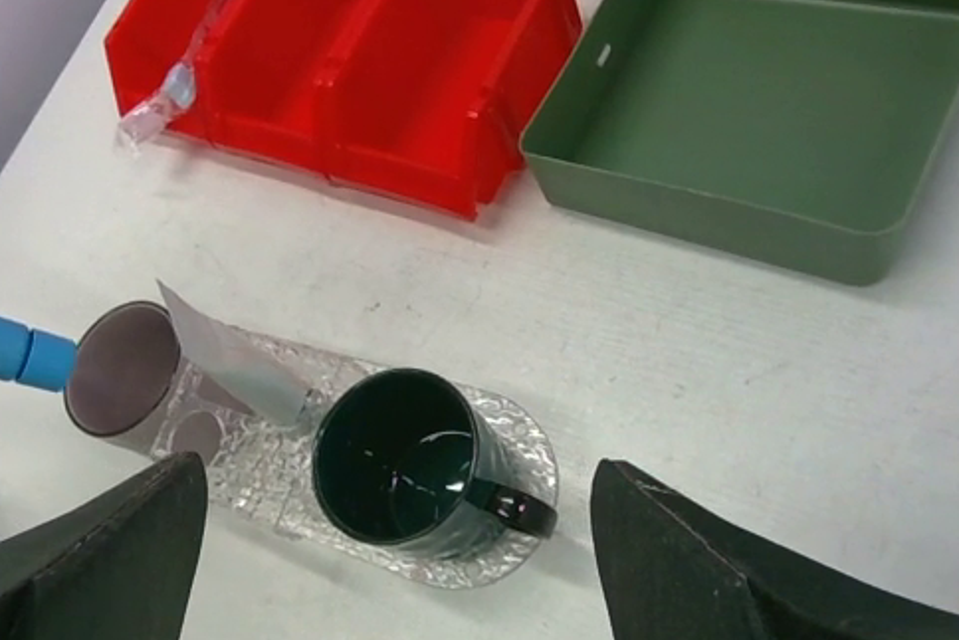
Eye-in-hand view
- Q: how far are the fingertips from the dark green square bin seen at 755,96? Round it.
- Around 42 cm
- Find the depth of the dark green cup seen at 411,472. Round it.
- Around 45 cm
